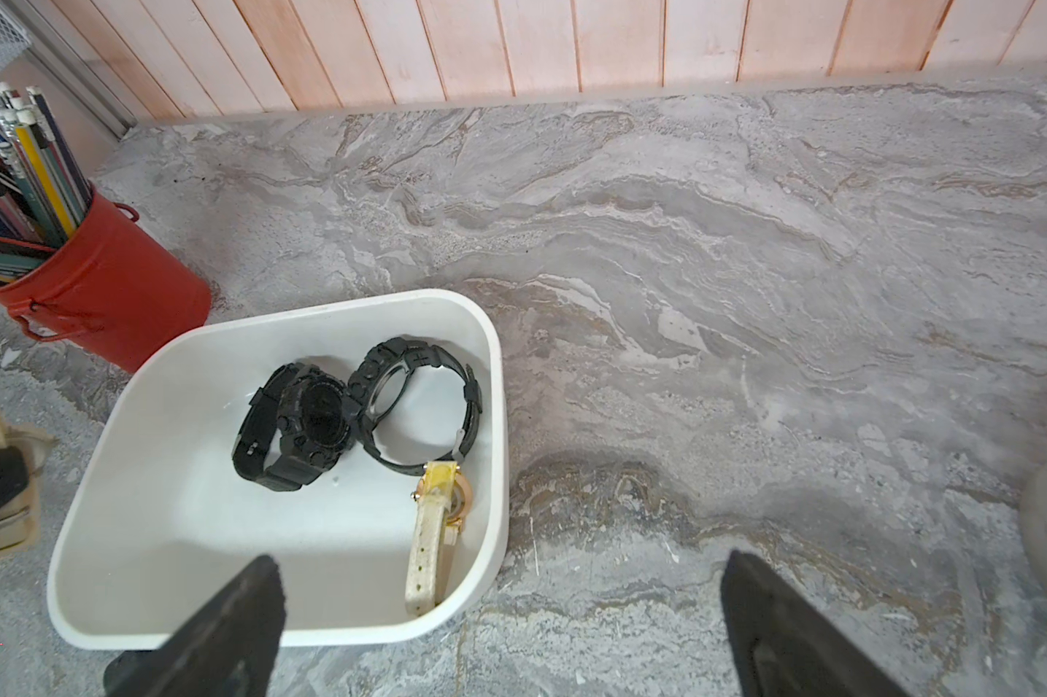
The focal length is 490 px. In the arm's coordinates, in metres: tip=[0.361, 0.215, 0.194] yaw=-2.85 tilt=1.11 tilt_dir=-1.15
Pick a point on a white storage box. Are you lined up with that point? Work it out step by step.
White storage box: pixel (169, 522)
Spot straight below the gripper: (604, 648)
Offset right in the picture ≈ -0.272 m
Offset up in the picture ≈ 0.065 m
Picture right, in the arm's axes = (cos(yaw), sin(yaw)) = (cos(-2.85), sin(-2.85)) = (-0.958, -0.287)
Picture up, in the arm's axes = (-sin(yaw), cos(yaw)) = (0.287, -0.958)
Move = offset right × picture right + offset up × picture up = -0.272 × (-0.958, -0.287) + 0.065 × (0.287, -0.958) = (0.279, 0.016) m
Target = tip + move = (0.361, 0.215) + (0.279, 0.016) = (0.640, 0.231) m
Length of the move = √(0.279² + 0.016²) = 0.279 m
Lined up (within 0.02 m)? 0.279 ≥ 0.02, so no
